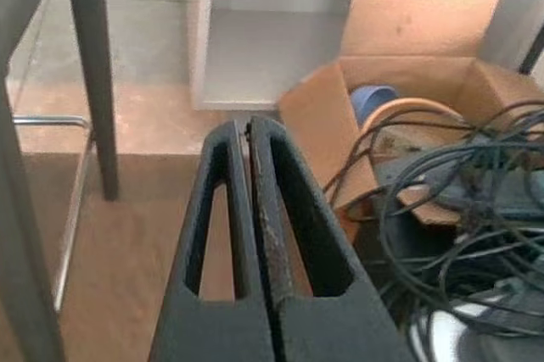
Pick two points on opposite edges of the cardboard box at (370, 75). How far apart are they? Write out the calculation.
True size ≈ 35.5 cm
Endpoints: (279, 111), (485, 31)
Apparent size = √((485 - 279)² + (111 - 31)²) = 221 px
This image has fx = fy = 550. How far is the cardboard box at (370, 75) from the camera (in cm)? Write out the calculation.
Depth = focal length · true size / apparent size = 550 · 35.5 / 221 = 88.3 cm
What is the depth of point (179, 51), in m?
1.279
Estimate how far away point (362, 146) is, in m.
0.756
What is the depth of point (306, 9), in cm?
120.2
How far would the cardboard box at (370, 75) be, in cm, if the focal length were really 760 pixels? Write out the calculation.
Depth = focal length · true size / apparent size = 760 · 35.5 / 221 = 122.1 cm
